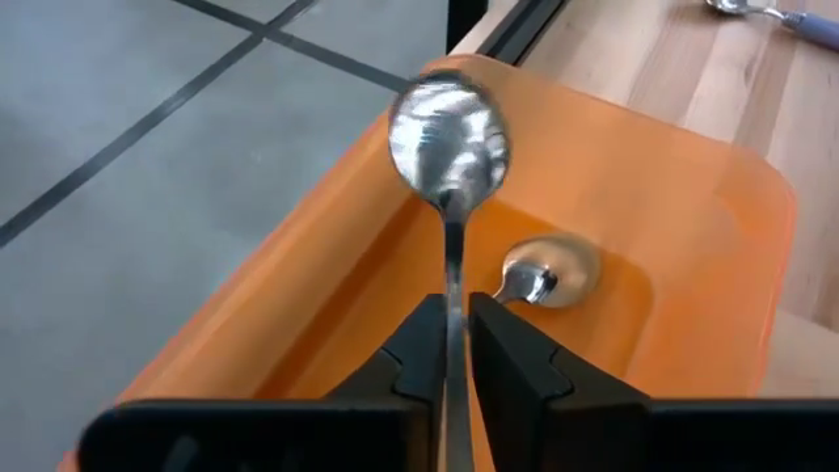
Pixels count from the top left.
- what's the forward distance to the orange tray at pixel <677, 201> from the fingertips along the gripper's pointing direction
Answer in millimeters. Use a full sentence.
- Along the tool axis, the orange tray at pixel <677, 201> sits beyond the tool tip by 54 millimeters.
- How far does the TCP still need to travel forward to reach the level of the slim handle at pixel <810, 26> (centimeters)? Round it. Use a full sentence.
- In the gripper's forward direction, the gap from the tips to the slim handle at pixel <810, 26> measures 20 centimeters.
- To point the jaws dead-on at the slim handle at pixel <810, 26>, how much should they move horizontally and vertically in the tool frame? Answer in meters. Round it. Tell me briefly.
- You'd move 0.23 meters right and 0.09 meters up.
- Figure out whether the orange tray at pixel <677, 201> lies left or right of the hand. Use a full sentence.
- To bring the tool in line with the orange tray at pixel <677, 201>, nudge it right.
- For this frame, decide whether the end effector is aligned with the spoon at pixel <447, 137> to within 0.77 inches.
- nope
